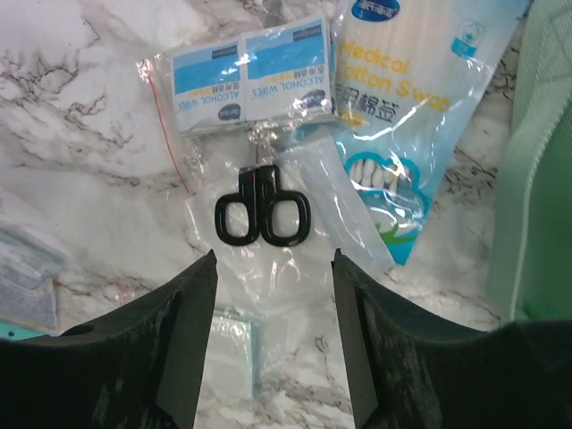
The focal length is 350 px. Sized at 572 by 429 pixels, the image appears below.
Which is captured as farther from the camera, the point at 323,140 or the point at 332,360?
the point at 332,360

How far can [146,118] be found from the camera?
9.06 inches

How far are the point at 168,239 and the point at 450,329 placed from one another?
0.693 ft

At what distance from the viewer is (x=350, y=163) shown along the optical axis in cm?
19.9

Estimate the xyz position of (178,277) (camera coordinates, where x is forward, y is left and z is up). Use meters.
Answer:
(0.120, 0.038, -0.021)

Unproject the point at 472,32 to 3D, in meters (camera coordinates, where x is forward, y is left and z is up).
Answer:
(0.176, -0.093, 0.093)

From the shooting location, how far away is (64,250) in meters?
0.264

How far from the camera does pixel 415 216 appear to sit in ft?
0.672

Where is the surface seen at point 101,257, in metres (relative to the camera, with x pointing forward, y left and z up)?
(0.260, 0.139, -0.031)

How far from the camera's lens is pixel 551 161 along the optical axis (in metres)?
0.142

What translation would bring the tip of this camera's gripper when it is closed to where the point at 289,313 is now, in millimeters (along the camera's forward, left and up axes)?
(94, -7, -48)

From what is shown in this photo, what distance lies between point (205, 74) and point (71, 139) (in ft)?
0.372

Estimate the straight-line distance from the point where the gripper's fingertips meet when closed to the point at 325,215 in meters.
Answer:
0.069

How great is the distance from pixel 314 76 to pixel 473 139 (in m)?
0.098

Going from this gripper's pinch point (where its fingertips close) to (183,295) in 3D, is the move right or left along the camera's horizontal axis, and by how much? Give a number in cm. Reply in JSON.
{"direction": "left", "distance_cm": 2.5}

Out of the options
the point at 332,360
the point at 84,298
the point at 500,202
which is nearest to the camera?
the point at 500,202

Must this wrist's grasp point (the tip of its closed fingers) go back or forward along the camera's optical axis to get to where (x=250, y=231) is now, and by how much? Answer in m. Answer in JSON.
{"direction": "forward", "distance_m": 0.061}

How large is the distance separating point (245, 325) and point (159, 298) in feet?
0.515

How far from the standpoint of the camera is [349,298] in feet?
0.367

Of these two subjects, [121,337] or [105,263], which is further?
[105,263]

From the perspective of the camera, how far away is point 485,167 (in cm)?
20.2

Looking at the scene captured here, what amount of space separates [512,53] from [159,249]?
24.8 centimetres

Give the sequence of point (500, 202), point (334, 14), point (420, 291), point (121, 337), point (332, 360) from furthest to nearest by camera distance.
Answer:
point (332, 360), point (420, 291), point (334, 14), point (500, 202), point (121, 337)

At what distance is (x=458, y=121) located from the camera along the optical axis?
18.4cm

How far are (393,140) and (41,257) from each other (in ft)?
0.849

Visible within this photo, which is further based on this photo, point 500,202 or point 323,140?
point 323,140

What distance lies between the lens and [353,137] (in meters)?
0.196
